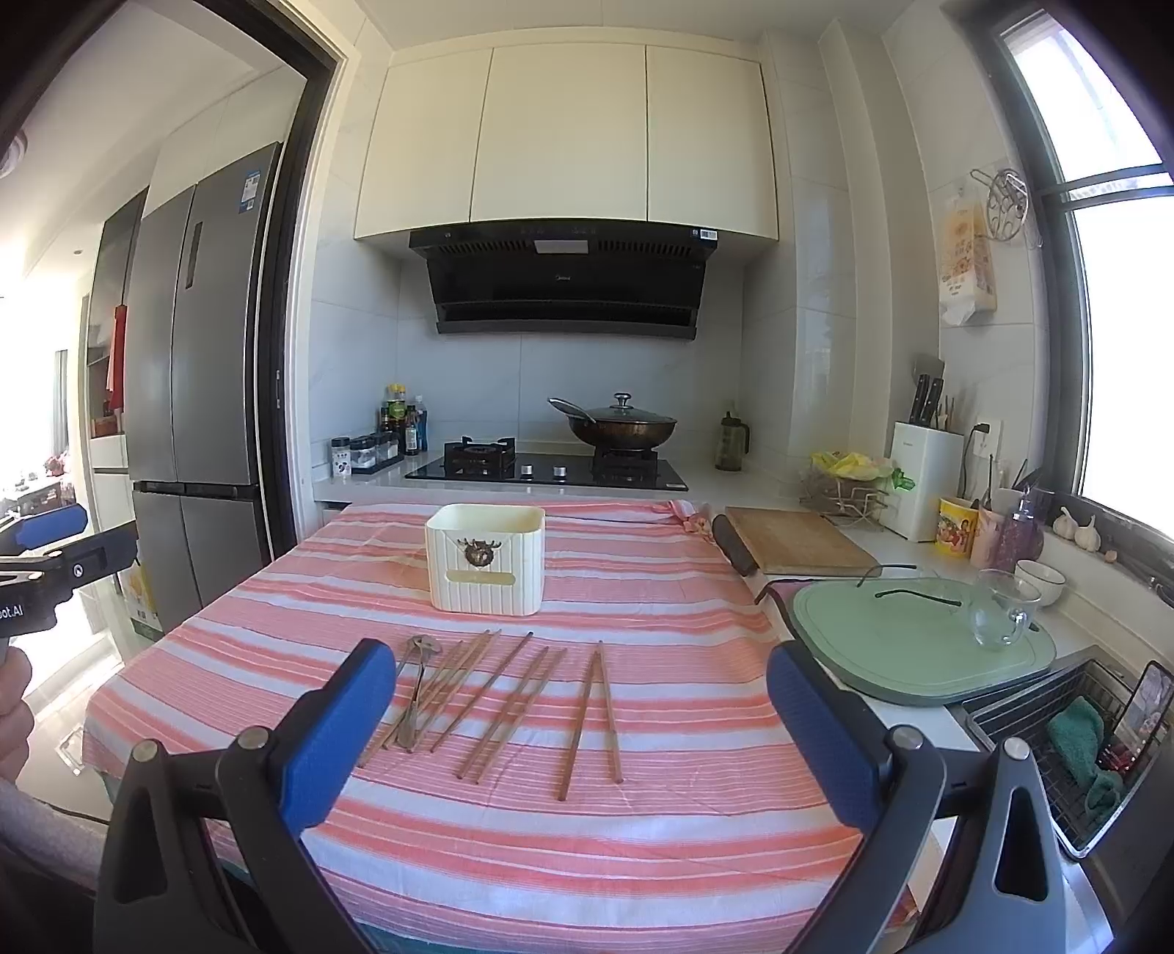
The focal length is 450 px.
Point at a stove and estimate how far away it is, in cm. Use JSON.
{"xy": [486, 461], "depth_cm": 128.8}
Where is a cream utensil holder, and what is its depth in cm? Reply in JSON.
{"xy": [486, 551], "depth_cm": 58.8}
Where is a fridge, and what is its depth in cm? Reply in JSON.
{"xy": [210, 448], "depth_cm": 100.6}
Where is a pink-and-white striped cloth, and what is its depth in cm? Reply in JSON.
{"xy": [719, 842], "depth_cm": 26.2}
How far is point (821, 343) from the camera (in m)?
0.99
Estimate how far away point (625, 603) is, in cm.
65.7
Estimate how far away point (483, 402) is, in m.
1.57
